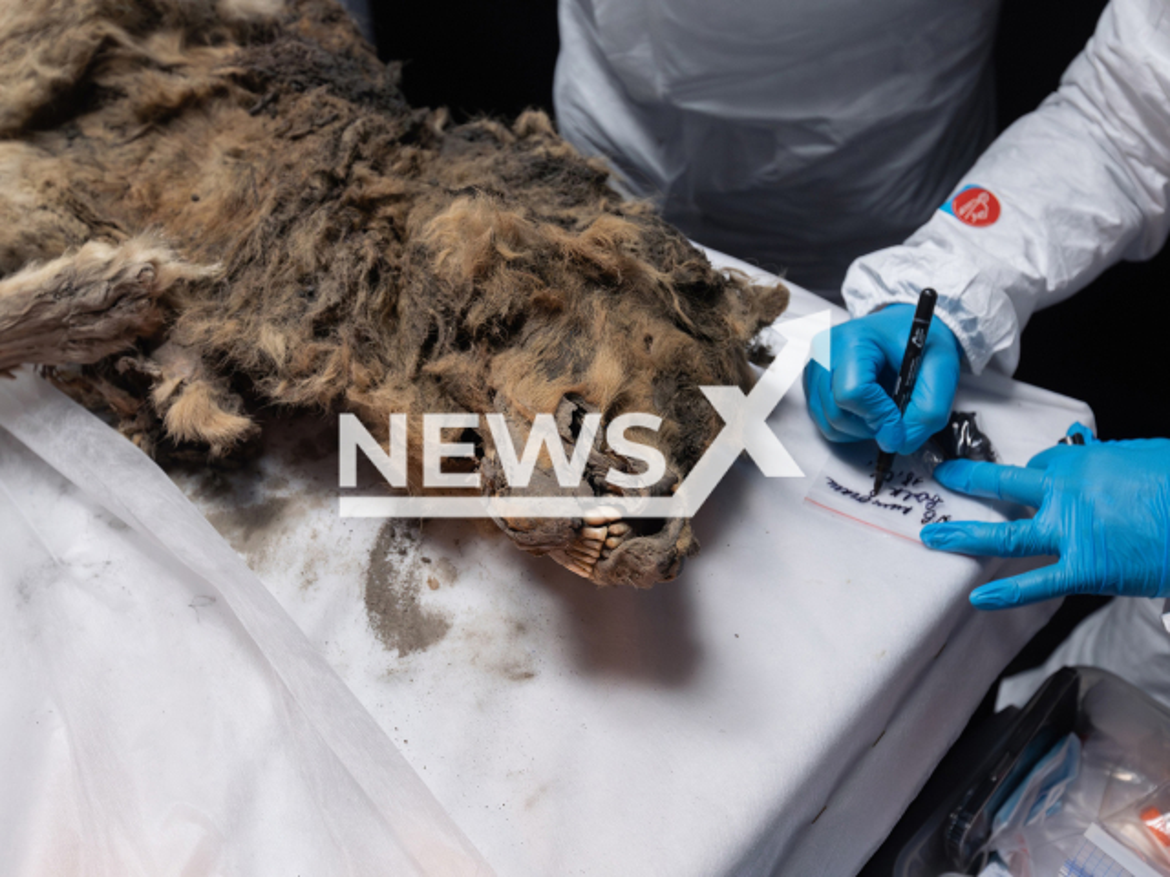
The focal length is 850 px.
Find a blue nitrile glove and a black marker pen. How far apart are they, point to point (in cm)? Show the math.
Blue nitrile glove: pixel (876, 377), depth ≈ 51.7 cm
Black marker pen: pixel (909, 373), depth ≈ 49.3 cm
Offset across the image ≈ 1.1 cm
Depth offset = 51.7 - 49.3 = 2.4 cm
Total distance = sqrt(offset across the image^2 + depth offset^2) = sqrt(1.1^2 + 2.4^2) = 2.6 cm
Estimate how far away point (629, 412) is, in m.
0.41
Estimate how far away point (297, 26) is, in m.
0.58
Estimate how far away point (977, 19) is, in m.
0.59
